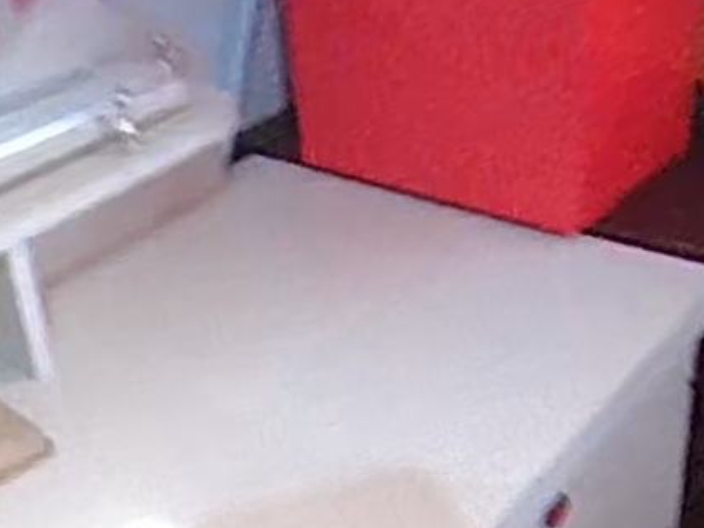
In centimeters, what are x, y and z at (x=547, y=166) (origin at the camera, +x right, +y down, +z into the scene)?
(12.5, -6.2, 74.4)

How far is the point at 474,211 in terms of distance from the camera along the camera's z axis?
78.6cm

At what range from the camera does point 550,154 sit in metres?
0.741

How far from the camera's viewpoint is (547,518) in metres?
0.585

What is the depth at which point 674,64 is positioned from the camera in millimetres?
755

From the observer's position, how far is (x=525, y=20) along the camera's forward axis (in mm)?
734

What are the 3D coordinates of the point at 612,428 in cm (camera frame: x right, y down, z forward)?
(13.8, 8.8, 60.5)

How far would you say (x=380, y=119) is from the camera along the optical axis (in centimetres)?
81.0

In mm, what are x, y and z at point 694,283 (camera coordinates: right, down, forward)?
(204, 12, 687)

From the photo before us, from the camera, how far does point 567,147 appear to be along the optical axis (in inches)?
28.82

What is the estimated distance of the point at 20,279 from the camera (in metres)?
0.609

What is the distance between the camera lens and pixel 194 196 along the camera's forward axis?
0.872 metres
